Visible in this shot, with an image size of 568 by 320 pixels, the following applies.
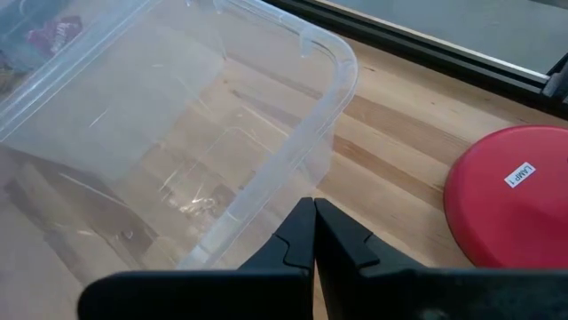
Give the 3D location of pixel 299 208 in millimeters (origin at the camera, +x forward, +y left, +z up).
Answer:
(93, -3, -15)

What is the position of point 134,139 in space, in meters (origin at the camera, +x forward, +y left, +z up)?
(0.371, 0.201, 0.028)

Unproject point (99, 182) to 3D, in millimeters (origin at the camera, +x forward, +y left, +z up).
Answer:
(353, 235, -27)

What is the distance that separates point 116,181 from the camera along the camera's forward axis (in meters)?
0.349

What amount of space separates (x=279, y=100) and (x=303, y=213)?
11.09 inches

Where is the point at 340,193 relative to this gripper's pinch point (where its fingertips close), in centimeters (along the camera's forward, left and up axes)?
(18.8, -4.2, -1.5)

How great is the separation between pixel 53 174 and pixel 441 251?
1.517ft

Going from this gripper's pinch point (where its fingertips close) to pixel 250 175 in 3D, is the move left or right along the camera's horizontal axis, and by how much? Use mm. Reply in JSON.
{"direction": "left", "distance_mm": 54}

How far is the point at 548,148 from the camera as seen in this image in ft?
0.836

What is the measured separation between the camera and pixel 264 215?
0.301 metres

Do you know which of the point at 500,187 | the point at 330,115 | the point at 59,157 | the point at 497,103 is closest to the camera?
the point at 330,115

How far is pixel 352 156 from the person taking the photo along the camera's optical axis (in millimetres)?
310

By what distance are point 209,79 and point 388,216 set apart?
0.929 feet

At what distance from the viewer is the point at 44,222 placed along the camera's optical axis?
344 millimetres

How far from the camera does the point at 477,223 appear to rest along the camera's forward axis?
9.64 inches

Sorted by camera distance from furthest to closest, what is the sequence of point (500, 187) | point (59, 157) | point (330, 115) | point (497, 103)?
1. point (59, 157)
2. point (497, 103)
3. point (500, 187)
4. point (330, 115)

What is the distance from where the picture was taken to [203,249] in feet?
0.508

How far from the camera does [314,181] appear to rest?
0.306 metres

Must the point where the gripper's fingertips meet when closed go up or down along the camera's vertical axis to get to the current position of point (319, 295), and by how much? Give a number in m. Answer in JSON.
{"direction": "down", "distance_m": 0.105}

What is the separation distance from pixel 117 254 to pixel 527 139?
428 millimetres

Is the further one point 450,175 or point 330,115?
point 450,175

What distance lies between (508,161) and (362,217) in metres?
0.140

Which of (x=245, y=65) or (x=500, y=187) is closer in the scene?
(x=500, y=187)

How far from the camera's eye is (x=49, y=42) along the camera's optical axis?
1.221 ft

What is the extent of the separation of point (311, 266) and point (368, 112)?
0.953 ft

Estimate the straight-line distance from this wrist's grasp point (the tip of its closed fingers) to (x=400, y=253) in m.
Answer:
0.047

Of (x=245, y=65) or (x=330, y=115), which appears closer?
(x=330, y=115)
